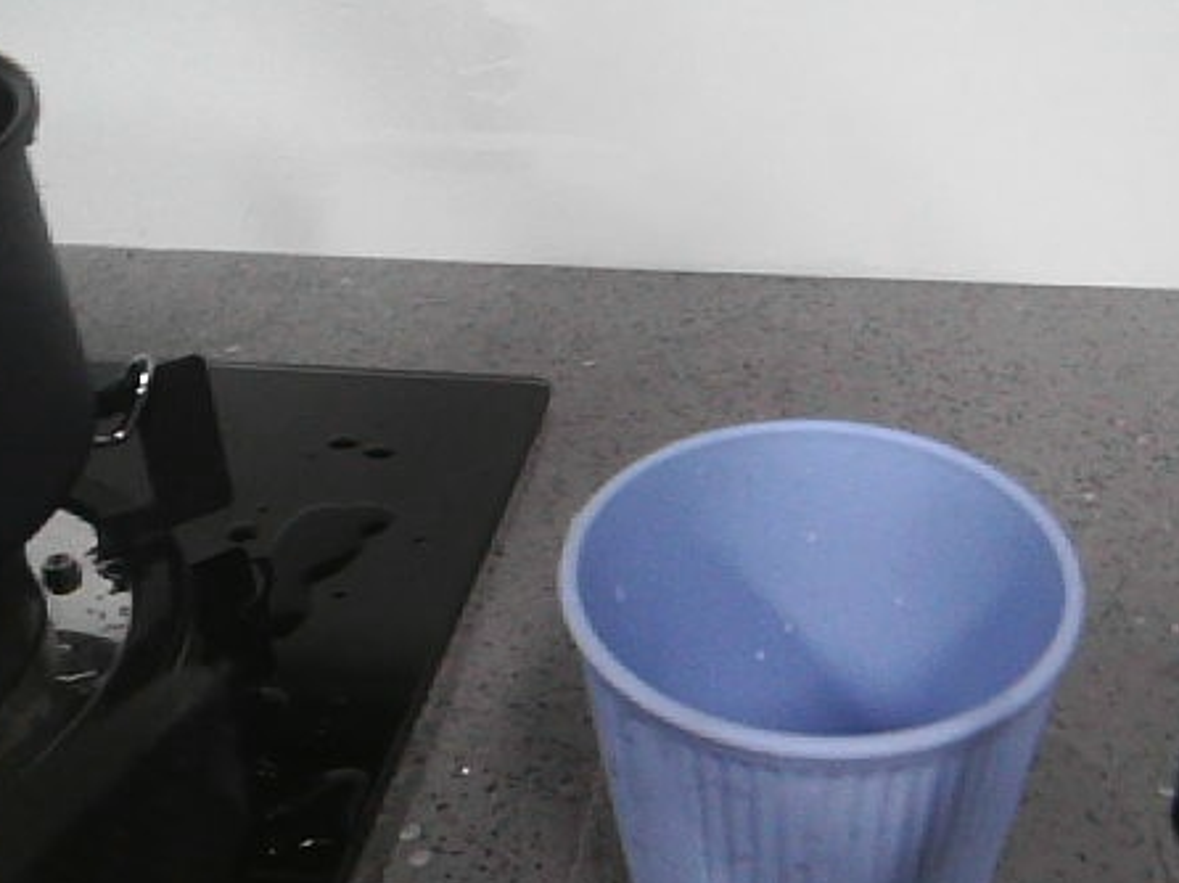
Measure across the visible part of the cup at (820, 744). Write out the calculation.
True size ≈ 6.4 cm
Edge pixels: (601, 744), (1034, 744)
Size in pixels = 1034 − 601 = 433 px
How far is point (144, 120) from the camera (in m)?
0.524
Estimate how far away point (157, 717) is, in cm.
8.8
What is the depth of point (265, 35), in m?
0.501
